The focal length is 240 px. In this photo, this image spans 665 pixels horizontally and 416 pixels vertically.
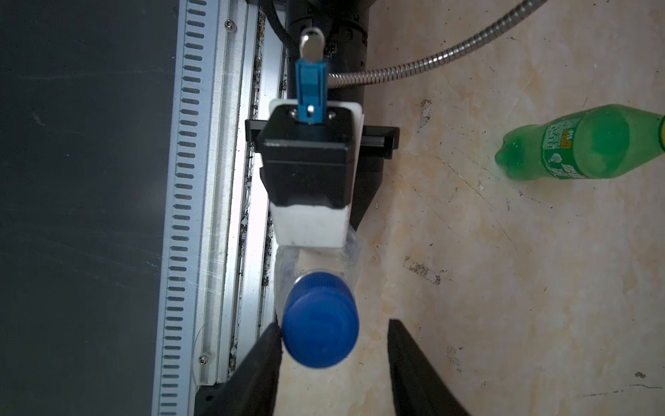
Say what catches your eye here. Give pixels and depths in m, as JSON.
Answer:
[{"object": "blue cap", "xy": [320, 324], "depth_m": 0.092}]

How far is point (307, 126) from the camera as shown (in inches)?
3.18

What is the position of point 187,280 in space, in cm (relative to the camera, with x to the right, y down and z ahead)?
(-16.9, 7.8, 28.1)

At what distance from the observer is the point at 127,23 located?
250mm

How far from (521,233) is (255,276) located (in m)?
0.357

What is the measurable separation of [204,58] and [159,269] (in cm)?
22.8

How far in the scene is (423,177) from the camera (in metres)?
0.300

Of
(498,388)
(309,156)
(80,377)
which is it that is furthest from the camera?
(498,388)

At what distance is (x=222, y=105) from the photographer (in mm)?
267

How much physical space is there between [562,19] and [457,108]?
0.604 ft

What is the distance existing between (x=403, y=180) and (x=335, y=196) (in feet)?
0.762

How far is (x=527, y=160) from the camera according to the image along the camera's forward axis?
26.1cm

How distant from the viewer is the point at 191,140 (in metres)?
0.267

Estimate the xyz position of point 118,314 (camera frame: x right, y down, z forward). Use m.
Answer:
(-0.244, 0.112, 0.275)

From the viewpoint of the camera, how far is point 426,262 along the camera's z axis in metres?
0.310

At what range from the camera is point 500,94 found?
11.88 inches

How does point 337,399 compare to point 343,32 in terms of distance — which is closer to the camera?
point 343,32

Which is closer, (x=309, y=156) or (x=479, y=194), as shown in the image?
(x=309, y=156)
